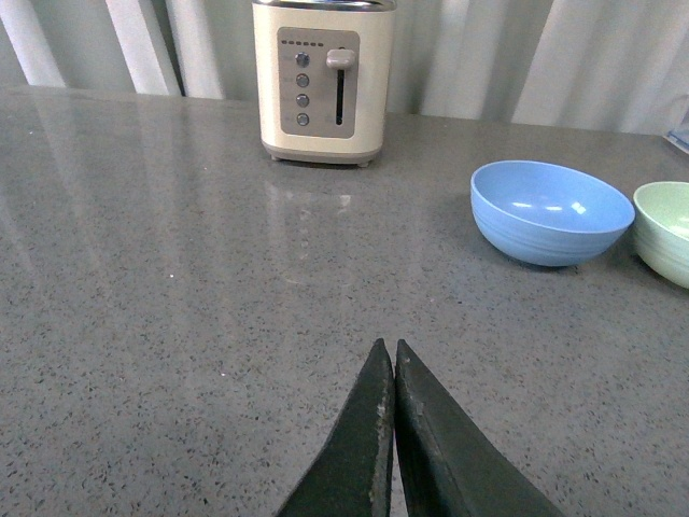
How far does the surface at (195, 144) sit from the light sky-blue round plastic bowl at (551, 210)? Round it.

Straight line: 45 cm.

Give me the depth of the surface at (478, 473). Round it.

6 cm from the camera.

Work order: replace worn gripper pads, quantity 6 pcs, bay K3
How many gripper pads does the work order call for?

6 pcs

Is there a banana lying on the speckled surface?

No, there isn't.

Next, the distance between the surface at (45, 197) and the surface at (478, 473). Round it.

I'd say 52 cm.

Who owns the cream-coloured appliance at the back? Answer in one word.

Unknown

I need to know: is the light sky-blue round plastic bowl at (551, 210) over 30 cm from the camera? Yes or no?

Yes.

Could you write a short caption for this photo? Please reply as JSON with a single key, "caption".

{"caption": "A gripper reaches over a speckled grey surface with a cream appliance and two bowls"}

